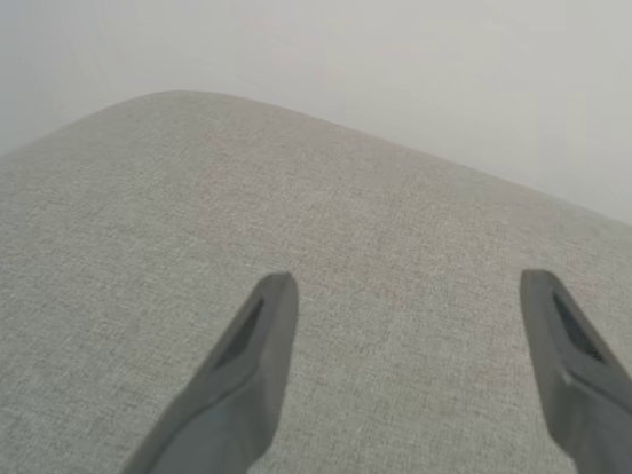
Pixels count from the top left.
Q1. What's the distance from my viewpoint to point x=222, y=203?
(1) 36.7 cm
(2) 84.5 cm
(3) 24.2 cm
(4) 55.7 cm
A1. (1)

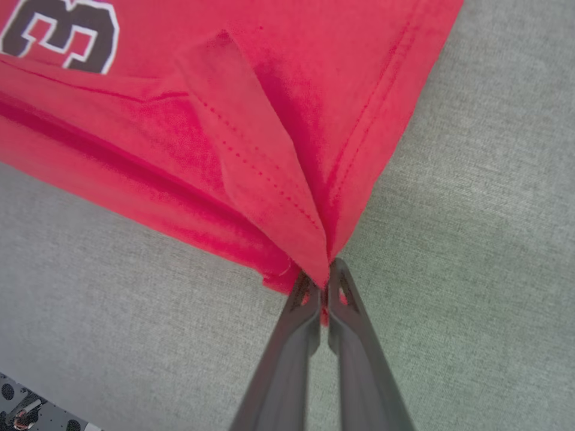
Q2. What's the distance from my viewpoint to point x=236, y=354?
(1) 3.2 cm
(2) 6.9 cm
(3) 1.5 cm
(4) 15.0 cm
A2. (4)

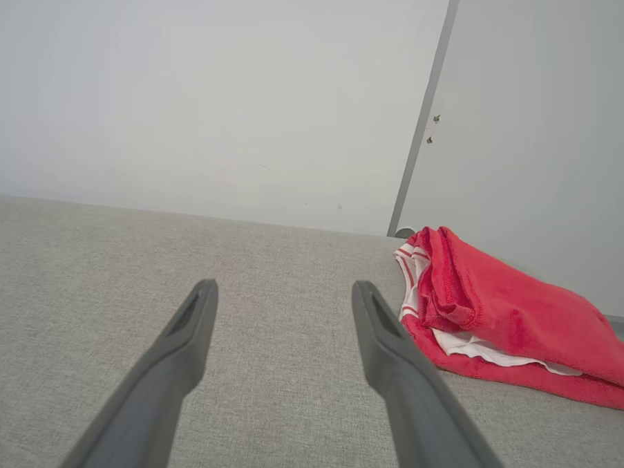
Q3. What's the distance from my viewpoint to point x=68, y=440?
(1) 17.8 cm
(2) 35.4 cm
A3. (1)

